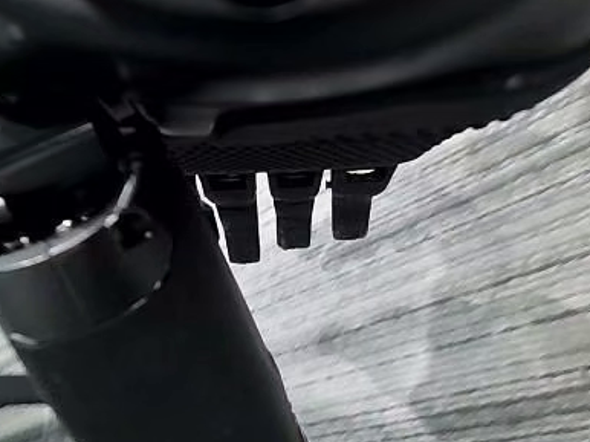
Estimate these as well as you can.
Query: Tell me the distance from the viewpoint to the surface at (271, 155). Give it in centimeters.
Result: Its depth is about 7.3 centimeters.
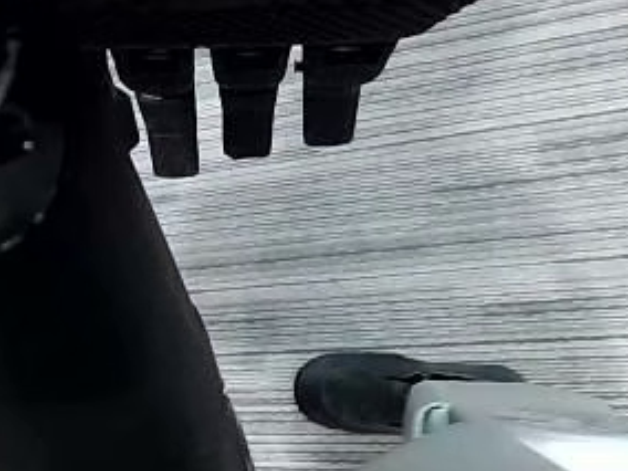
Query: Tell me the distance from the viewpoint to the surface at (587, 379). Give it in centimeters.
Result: Its depth is about 57.6 centimeters.
